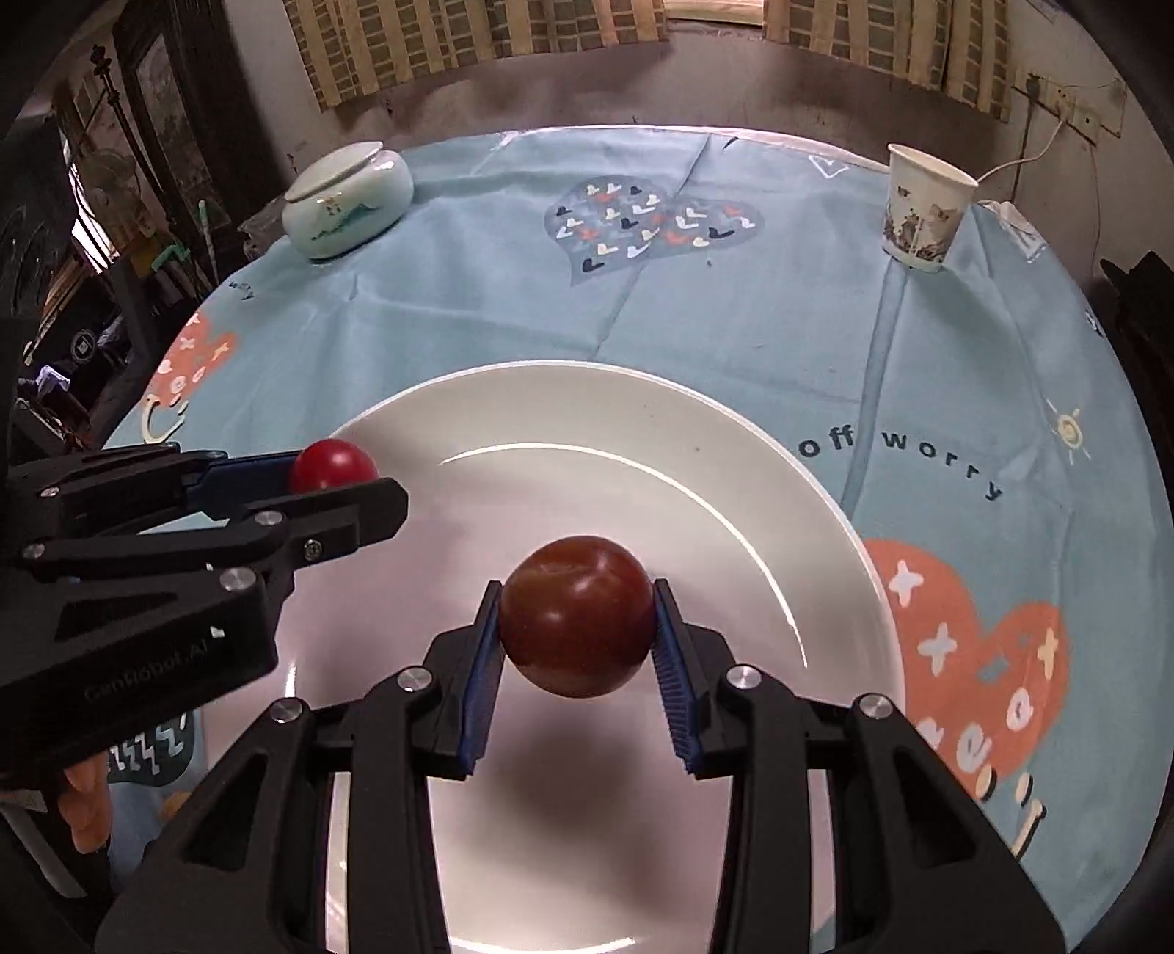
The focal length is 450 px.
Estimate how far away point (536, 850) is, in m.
0.113
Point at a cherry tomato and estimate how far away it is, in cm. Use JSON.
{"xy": [577, 614], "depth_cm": 9.6}
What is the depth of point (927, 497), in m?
0.156
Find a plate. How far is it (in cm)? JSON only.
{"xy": [580, 839], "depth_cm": 11.3}
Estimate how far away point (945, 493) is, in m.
0.154
